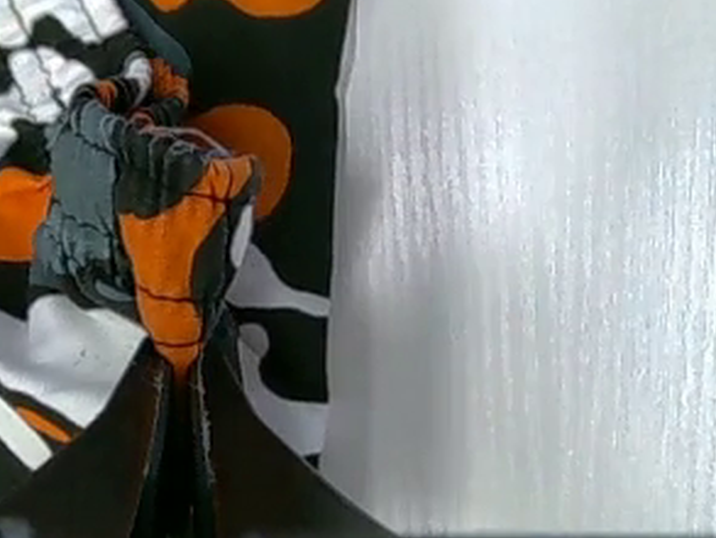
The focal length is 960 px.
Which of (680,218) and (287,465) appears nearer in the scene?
(287,465)

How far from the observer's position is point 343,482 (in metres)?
0.20

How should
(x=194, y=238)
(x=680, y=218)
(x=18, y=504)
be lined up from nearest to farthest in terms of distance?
1. (x=18, y=504)
2. (x=194, y=238)
3. (x=680, y=218)

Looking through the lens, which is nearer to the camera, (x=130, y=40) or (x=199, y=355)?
(x=199, y=355)

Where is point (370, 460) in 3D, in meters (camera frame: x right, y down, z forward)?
(0.002, 0.038, 0.194)

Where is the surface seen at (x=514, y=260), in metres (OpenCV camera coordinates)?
(0.028, -0.002, 0.186)

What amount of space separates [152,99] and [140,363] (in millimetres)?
62

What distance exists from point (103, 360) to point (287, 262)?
1.95 inches

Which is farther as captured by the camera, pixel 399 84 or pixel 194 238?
pixel 399 84

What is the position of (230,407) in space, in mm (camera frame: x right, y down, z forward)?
(-15, 17, 114)

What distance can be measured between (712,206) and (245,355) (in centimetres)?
8.8

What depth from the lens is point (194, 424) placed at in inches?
4.28

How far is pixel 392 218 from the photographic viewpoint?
19.0 centimetres

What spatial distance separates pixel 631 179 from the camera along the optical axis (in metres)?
0.18

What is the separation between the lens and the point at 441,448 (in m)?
0.19

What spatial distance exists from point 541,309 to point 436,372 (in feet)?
0.08

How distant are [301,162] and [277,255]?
0.02 m

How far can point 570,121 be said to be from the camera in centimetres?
18.3

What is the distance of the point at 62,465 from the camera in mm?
93

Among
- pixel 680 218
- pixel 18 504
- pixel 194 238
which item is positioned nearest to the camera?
pixel 18 504

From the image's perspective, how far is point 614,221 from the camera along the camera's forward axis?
18.3 centimetres

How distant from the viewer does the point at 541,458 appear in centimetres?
18.8
